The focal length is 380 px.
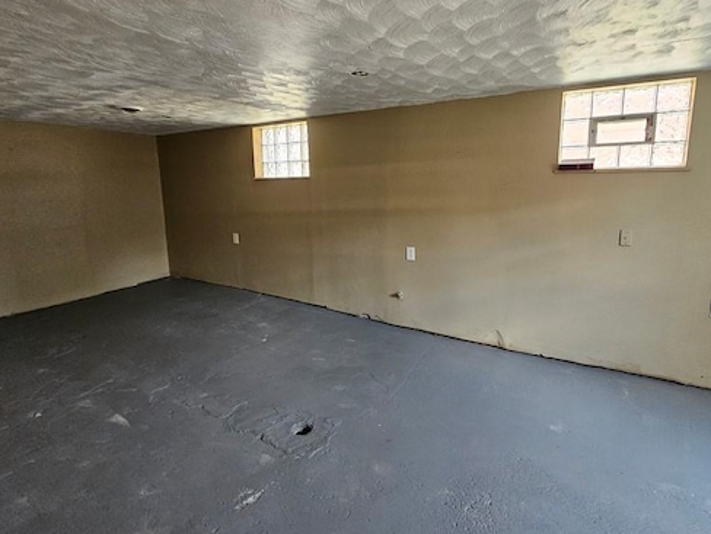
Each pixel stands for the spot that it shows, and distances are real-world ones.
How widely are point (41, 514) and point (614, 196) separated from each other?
3.64 metres

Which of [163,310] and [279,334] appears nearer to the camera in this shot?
[279,334]

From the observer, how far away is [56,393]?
2796 millimetres

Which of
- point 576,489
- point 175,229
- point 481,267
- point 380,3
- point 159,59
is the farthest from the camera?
point 175,229

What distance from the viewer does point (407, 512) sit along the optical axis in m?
1.70

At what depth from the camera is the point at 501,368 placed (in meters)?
2.90

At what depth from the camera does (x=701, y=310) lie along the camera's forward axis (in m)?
2.38

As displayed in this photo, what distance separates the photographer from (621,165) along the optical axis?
8.32 ft

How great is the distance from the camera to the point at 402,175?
3507 millimetres

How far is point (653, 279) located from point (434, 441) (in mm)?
1883

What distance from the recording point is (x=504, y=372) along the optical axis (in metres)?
2.83

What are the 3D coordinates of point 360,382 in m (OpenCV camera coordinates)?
(0.05, 0.83, 2.78)

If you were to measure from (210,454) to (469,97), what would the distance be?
3.04 metres

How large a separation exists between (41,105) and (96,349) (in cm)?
214

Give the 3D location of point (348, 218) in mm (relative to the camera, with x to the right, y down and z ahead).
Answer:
(-47, -516, 3971)

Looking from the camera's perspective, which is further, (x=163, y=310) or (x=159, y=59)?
(x=163, y=310)

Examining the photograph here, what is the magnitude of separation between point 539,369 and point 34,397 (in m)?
3.55

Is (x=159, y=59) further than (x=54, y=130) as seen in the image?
No

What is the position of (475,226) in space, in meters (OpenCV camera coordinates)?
(1.04, -0.35, 3.19)

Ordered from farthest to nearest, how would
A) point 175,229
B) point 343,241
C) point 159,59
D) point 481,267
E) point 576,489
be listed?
point 175,229, point 343,241, point 481,267, point 159,59, point 576,489

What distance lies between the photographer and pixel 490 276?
318 cm

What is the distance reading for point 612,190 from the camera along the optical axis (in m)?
2.55

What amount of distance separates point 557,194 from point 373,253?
178 cm
